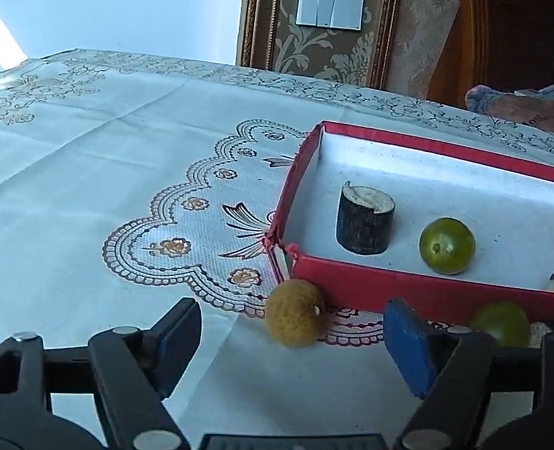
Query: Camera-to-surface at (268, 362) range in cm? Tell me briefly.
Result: Around 19.4 centimetres.
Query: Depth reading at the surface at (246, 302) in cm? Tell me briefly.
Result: 22.5 centimetres or so.
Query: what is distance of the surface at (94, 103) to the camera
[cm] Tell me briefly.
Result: 45.7 centimetres.
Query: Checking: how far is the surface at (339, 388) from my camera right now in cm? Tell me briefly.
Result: 18.5 centimetres from the camera.
